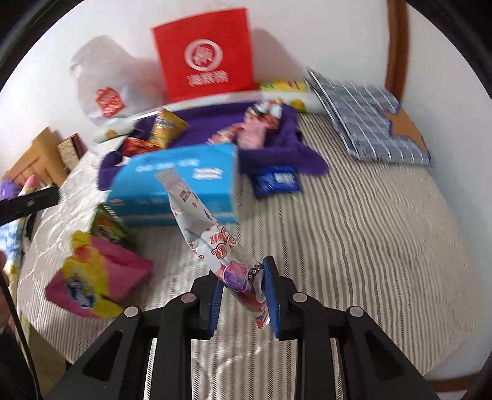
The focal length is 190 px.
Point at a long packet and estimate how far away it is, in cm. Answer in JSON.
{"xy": [241, 272], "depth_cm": 9.9}
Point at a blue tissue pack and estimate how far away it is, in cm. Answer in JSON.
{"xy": [137, 198], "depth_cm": 17.7}
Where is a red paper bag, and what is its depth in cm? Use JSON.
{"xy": [224, 68], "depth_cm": 34.6}
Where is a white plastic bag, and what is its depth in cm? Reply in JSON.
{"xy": [118, 85], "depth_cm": 31.6}
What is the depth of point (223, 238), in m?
0.105
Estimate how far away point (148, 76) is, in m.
0.373
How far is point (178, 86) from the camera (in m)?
0.383
